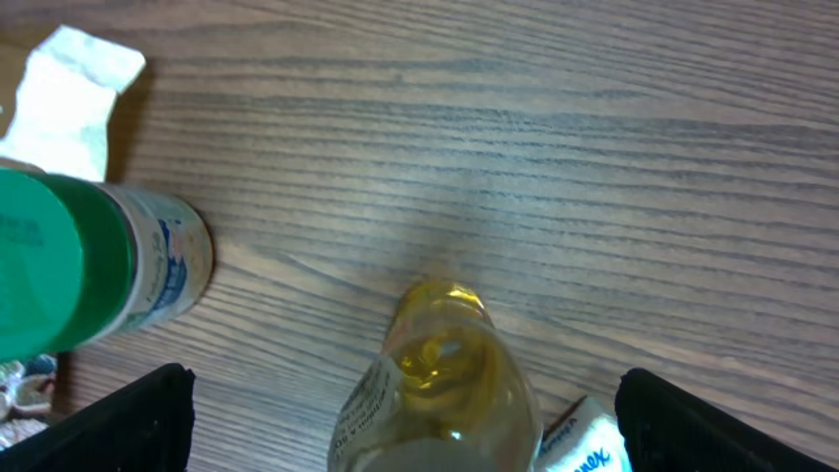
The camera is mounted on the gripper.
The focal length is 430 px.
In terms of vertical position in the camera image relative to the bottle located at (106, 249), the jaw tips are further down.
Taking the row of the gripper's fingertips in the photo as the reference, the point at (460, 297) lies above it.
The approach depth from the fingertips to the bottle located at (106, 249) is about 5.9 cm.
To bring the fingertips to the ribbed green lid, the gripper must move 11.5 cm left, 1.3 cm up and 5.2 cm forward.
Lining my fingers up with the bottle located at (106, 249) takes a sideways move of 10.8 cm left.
